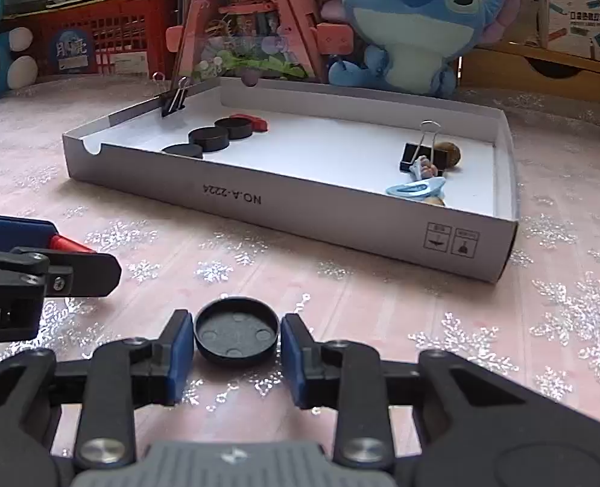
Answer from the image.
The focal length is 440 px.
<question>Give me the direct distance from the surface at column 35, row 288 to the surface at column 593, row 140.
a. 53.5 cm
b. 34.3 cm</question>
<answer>a</answer>
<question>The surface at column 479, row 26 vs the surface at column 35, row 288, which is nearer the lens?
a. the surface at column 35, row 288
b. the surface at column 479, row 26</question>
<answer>a</answer>
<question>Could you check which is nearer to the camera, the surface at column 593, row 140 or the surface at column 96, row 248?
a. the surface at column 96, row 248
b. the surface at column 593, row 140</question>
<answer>a</answer>
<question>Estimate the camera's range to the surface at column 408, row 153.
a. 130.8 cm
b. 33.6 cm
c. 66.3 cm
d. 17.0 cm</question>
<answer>b</answer>
